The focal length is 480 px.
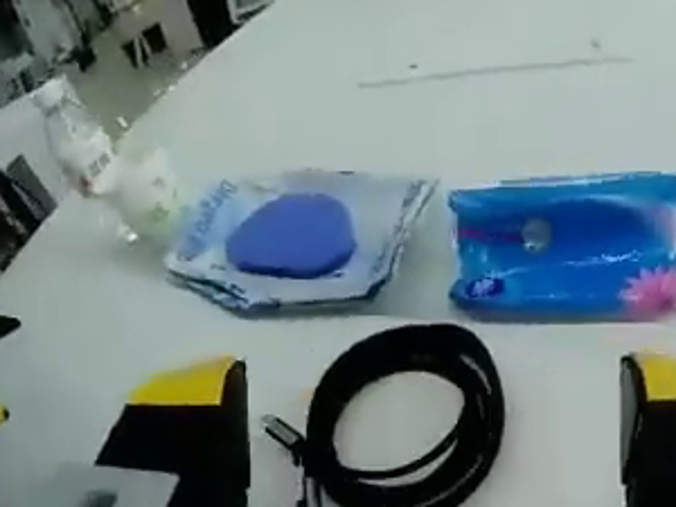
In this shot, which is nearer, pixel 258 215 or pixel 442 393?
pixel 442 393

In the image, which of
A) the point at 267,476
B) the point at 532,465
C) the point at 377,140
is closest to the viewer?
the point at 532,465

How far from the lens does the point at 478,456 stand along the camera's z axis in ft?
0.63

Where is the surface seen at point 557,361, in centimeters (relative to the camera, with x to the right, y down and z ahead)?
(10.4, 5.7, 21.3)

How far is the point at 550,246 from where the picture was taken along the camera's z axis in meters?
0.24

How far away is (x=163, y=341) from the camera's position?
0.34m

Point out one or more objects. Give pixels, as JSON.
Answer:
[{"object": "coiled cable", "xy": [402, 422]}]

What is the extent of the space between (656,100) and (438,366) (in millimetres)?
270

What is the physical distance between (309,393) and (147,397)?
0.575 ft

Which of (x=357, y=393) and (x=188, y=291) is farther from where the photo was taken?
(x=188, y=291)

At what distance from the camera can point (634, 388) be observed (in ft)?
0.28

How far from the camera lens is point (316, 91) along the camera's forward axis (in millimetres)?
539

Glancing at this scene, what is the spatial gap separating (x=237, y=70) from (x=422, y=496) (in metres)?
0.69

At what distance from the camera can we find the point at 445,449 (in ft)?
0.66

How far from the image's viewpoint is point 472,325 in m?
0.25

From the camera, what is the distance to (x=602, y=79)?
0.34 meters

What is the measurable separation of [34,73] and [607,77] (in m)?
6.09

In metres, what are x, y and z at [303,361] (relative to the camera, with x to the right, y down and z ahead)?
(-0.022, 0.065, 0.281)
